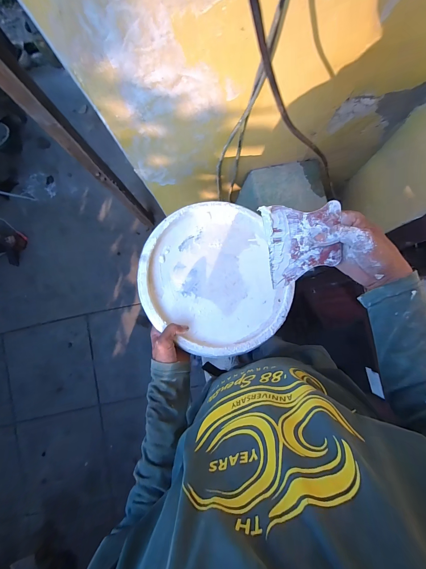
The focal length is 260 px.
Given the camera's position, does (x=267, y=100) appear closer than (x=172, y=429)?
No

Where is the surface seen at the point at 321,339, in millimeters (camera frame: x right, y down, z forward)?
(925, 469, 2195)

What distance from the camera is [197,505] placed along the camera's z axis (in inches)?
9.58

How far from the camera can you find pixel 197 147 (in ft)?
1.723

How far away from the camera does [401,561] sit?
0.530ft

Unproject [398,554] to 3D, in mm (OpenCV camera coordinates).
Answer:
(118, 173, 165)

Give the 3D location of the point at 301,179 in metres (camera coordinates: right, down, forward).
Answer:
(0.227, -0.268, 0.661)

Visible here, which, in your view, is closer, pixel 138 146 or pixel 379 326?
pixel 379 326

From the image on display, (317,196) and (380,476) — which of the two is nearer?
(380,476)

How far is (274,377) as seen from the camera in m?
0.382

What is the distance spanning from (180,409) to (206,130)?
50.5 centimetres

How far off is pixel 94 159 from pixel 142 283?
164.7 centimetres

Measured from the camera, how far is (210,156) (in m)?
0.561

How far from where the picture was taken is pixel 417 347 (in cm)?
33.2

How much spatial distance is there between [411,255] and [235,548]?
77.8 centimetres

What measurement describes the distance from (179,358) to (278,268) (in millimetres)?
234

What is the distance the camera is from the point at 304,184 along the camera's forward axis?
66.0 centimetres

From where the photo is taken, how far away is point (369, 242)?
31.5 cm

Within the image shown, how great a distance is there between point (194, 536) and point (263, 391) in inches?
6.92

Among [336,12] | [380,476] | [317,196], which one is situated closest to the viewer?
[380,476]

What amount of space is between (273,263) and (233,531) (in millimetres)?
292

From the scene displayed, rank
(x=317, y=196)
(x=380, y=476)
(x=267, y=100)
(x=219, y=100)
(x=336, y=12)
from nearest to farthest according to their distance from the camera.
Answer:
(x=380, y=476) → (x=336, y=12) → (x=219, y=100) → (x=267, y=100) → (x=317, y=196)

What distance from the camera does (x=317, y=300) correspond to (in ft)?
7.155
